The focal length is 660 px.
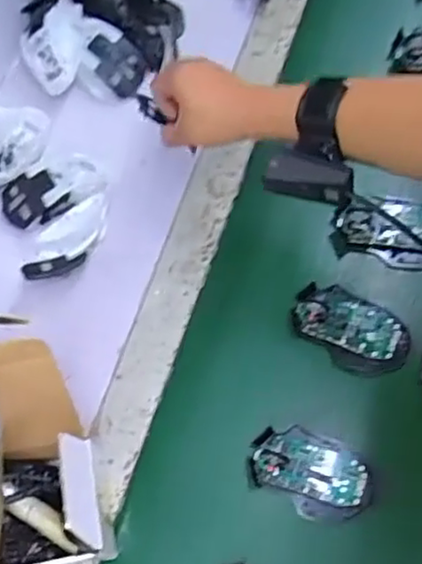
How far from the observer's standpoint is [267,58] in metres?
0.792

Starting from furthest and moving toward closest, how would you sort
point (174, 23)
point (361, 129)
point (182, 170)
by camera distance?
point (174, 23) > point (182, 170) > point (361, 129)

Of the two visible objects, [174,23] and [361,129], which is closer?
[361,129]

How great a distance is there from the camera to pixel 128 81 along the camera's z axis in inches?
29.85

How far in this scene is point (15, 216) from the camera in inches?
27.29

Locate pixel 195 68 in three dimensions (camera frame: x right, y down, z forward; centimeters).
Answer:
(-1.4, -18.3, 63.1)

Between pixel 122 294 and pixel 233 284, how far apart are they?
0.181 meters

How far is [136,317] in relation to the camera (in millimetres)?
671

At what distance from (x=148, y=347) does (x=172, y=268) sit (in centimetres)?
8.7

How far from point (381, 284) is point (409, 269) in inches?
1.17

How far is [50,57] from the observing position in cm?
75.3

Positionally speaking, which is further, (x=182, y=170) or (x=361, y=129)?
(x=182, y=170)

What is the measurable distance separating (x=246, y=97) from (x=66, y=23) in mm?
273

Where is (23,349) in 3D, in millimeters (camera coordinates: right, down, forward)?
(-136, 51, 475)

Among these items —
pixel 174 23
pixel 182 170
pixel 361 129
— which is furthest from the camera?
pixel 174 23

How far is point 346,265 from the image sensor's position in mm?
683

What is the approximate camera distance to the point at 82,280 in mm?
683

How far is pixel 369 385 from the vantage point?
62.0 centimetres

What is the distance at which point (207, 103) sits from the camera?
604 mm

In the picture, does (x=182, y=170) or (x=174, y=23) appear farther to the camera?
(x=174, y=23)

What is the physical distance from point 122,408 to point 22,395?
131 millimetres

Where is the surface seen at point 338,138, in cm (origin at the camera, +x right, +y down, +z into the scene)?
(9.7, -10.5, 53.4)

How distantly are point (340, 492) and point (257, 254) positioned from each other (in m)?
0.328
